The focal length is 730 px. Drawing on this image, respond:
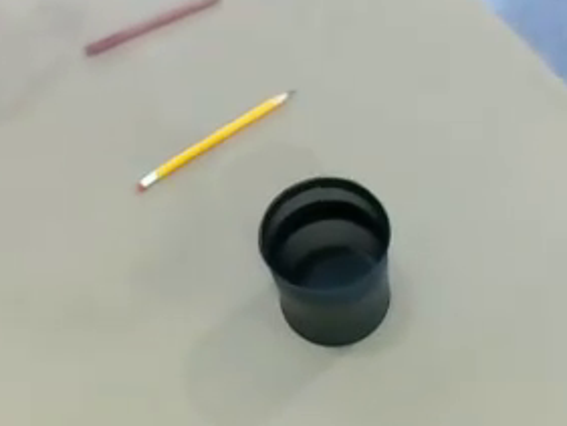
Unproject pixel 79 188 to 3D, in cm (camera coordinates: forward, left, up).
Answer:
(62.4, 17.7, 2.4)

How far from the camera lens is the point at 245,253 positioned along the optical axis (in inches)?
22.49

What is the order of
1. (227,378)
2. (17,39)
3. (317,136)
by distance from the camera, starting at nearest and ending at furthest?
(227,378) → (317,136) → (17,39)

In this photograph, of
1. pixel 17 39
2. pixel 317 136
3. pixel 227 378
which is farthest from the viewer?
pixel 17 39

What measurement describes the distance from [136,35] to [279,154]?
213 mm

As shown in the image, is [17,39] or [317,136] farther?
[17,39]

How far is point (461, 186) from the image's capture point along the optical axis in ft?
1.888

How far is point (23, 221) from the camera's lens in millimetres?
617

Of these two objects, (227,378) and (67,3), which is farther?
(67,3)

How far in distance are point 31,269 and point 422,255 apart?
320 millimetres

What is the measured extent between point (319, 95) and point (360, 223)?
183 millimetres

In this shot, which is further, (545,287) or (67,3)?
(67,3)

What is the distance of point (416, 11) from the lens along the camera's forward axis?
2.216 feet

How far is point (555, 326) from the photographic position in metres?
0.507

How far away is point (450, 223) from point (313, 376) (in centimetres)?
16.1

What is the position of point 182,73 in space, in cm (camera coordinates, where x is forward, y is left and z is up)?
(67.3, 9.4, 13.0)

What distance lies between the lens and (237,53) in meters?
0.675

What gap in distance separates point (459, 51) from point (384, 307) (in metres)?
0.265

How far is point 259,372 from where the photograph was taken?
1.709ft

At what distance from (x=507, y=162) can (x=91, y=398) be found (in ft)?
1.240

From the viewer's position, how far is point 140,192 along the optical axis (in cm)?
61.3

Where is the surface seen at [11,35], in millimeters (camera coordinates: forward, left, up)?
(739, 291, 195)

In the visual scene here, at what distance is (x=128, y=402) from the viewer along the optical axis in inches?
20.57
